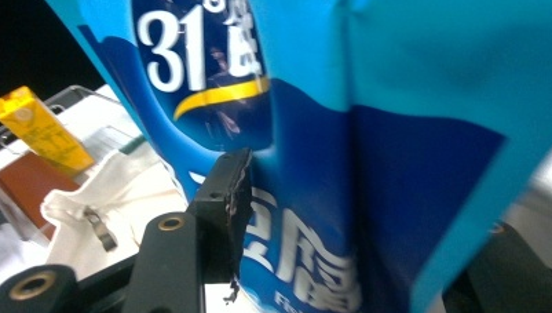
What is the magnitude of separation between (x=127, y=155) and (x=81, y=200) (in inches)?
2.03

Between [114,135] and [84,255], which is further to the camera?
[114,135]

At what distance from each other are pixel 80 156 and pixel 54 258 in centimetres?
26.0

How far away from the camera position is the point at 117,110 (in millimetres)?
532

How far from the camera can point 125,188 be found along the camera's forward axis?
21.8cm

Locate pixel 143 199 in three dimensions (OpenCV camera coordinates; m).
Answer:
(-0.102, 0.033, 0.232)

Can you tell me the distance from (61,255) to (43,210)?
0.03 m

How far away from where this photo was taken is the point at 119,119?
50.3 centimetres

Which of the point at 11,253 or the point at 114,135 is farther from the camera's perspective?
the point at 114,135

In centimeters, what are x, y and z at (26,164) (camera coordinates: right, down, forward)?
(-29.1, 1.0, 35.1)

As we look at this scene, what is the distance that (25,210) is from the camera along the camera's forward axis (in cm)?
28.9

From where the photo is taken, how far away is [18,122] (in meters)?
0.35

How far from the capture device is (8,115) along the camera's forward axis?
1.109 feet

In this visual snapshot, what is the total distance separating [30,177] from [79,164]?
0.08 meters

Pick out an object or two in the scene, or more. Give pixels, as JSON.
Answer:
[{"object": "crinkly blue snack bag", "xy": [320, 166]}]

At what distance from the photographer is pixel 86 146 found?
1.524 ft

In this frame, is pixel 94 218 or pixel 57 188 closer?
pixel 94 218

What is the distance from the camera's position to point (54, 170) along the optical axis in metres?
0.33
